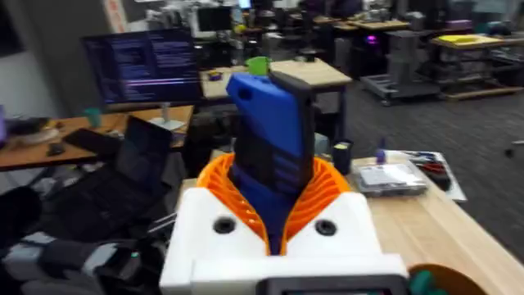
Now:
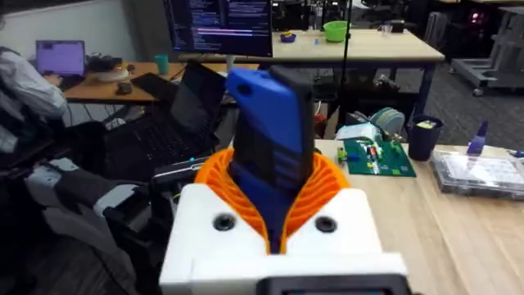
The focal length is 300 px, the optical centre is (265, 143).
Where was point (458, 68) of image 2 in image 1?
[366, 84]
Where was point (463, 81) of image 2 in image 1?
[373, 95]
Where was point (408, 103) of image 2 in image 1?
[330, 126]
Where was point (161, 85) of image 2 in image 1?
[98, 139]
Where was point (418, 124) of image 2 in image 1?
[335, 146]
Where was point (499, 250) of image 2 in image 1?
[406, 235]
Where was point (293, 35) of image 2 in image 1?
[220, 73]
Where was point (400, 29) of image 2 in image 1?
[312, 58]
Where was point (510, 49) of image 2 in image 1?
[402, 65]
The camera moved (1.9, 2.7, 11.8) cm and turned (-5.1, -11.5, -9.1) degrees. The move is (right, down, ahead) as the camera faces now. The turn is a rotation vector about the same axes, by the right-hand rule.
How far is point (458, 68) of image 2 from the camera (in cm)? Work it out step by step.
Same point in image 1: (366, 84)
Lens distortion: small
Without the rotation = (366, 84) rotated by (5.1, 11.5, 9.1) degrees = (454, 72)
Parallax in x = 454 - 458 = -4 px, too small to triangulate
Estimated depth ≈ 346.3 cm
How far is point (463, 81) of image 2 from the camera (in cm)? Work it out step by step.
Same point in image 1: (373, 95)
Lens distortion: small
Without the rotation = (373, 95) rotated by (5.1, 11.5, 9.1) degrees = (459, 86)
Parallax in y = 86 - 81 = 5 px, too small to triangulate
Estimated depth ≈ 345.4 cm
